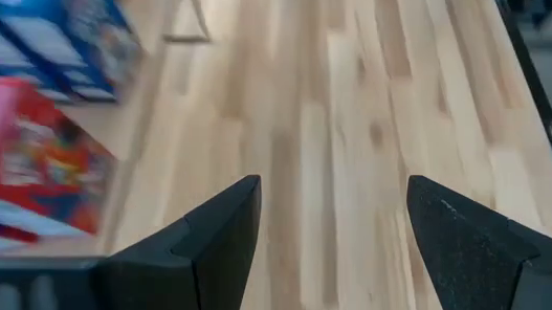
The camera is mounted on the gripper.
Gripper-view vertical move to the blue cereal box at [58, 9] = Up.
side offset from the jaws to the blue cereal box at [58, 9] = Left by 7.6 inches.
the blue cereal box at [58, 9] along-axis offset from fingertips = 6.5 inches.
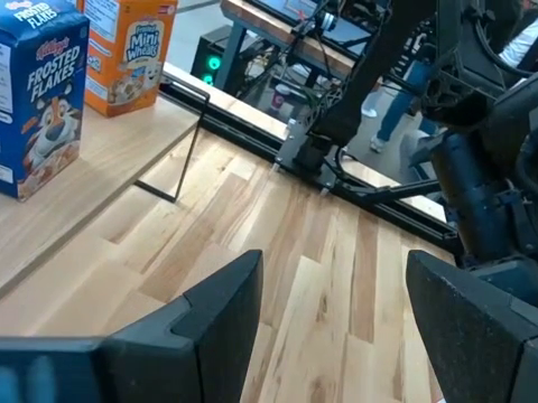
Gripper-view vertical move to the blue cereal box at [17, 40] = Up.
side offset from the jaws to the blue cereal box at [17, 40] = Left by 6.7 inches.
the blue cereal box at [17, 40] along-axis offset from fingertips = 4.7 inches.
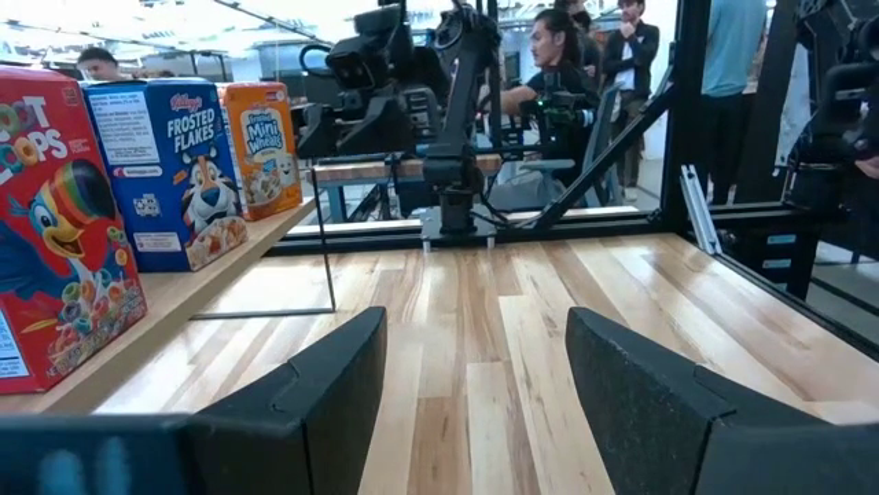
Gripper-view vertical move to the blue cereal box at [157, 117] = Up.
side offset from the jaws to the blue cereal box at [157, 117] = Left by 7.2 inches.
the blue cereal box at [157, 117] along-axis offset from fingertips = 7.1 inches.
